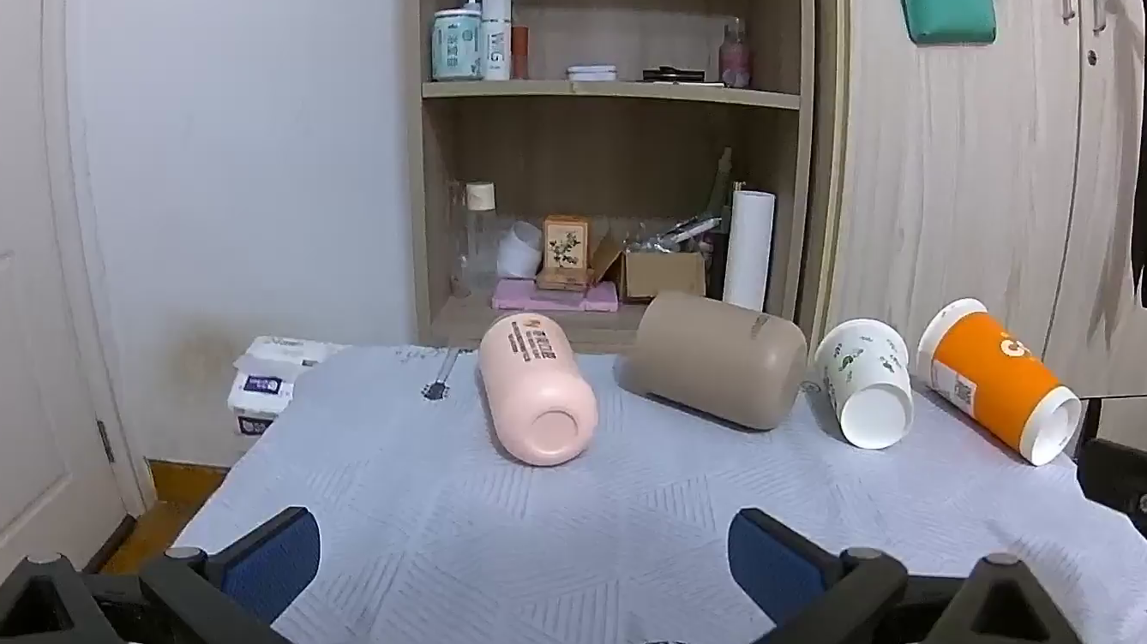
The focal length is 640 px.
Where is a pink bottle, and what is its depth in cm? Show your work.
Pixel: (535, 388)
Edge pixels: (488, 409), (580, 370)
Apparent size = sqrt((580 - 488)^2 + (409 - 370)^2) = 100 px
Real size: about 5.8 cm
Distance from the camera = focal length * real size / apparent size = 640 * 5.8 / 100 = 37.1 cm
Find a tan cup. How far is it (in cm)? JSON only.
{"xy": [719, 358], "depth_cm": 39.3}
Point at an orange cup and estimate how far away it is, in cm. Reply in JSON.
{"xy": [998, 377], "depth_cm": 37.1}
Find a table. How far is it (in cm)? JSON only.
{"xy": [423, 521], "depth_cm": 32.3}
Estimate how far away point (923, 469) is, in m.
0.353
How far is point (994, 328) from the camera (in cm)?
39.6
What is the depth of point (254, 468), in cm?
36.5
